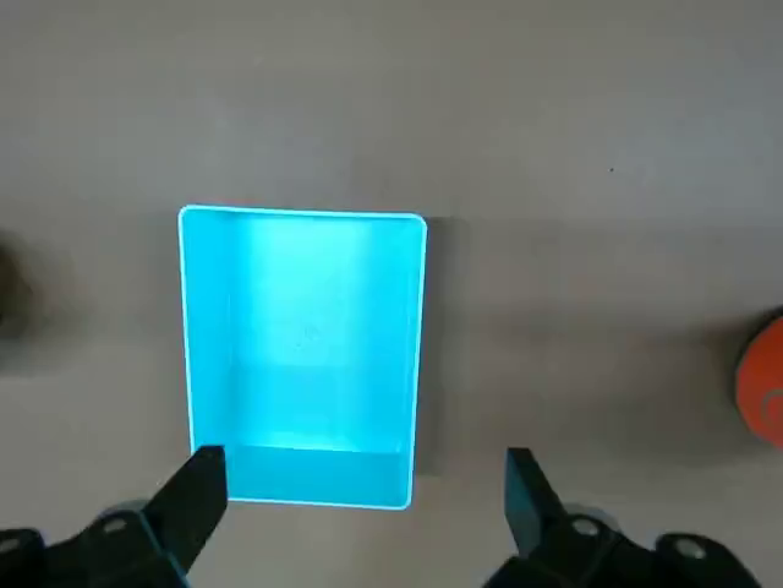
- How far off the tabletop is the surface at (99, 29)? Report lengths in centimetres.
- About 0.0 cm
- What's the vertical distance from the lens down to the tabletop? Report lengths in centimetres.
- About 56.1 cm
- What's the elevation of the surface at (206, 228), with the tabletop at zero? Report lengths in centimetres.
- About 5.4 cm
